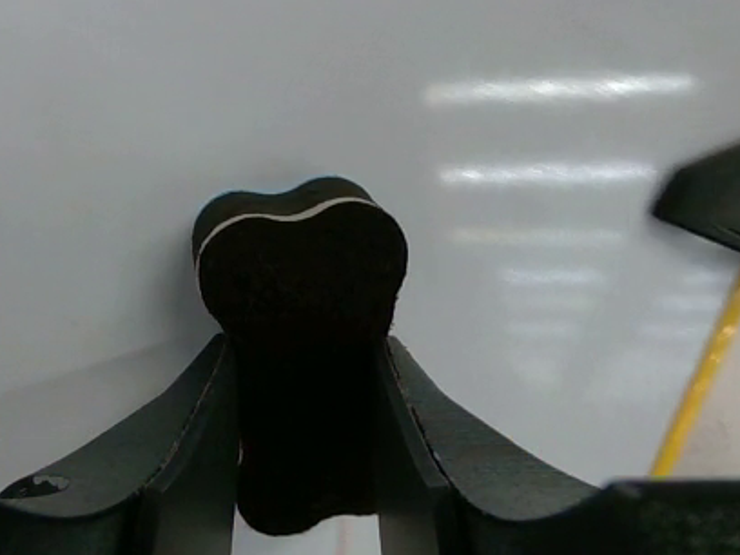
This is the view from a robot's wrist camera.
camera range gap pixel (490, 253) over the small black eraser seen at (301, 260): 34 millimeters
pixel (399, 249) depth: 132 millimeters
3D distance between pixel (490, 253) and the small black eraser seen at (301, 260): 52 millimeters
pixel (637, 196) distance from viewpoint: 169 millimeters
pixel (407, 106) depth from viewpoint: 143 millimeters
